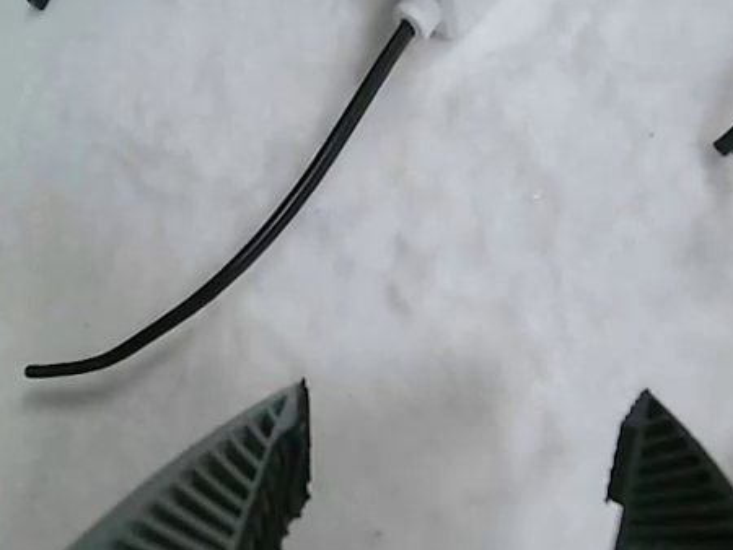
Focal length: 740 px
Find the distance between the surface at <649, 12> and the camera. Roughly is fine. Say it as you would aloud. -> seventeen centimetres
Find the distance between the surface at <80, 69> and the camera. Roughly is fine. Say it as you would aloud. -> nineteen centimetres
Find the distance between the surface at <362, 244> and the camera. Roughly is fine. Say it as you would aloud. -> sixteen centimetres
